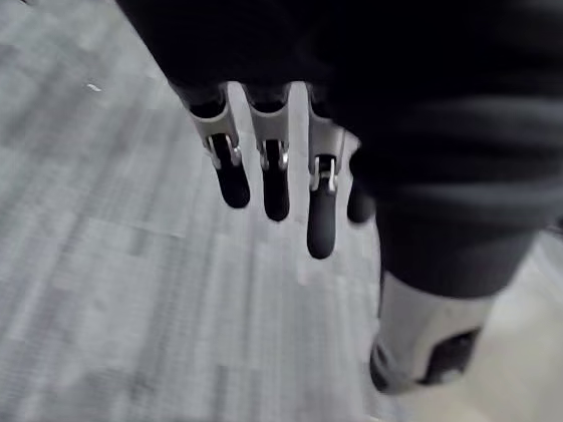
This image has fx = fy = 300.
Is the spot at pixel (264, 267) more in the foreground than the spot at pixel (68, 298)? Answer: no
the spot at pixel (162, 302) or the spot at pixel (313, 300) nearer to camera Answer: the spot at pixel (162, 302)
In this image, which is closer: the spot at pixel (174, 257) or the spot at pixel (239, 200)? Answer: the spot at pixel (239, 200)
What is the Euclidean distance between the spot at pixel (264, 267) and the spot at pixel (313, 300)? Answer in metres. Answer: 0.148 m
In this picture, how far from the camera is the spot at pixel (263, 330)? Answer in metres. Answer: 0.649 m
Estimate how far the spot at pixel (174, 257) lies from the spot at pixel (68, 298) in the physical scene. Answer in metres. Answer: 0.195 m
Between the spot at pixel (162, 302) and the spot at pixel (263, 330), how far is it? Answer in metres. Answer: 0.218 m
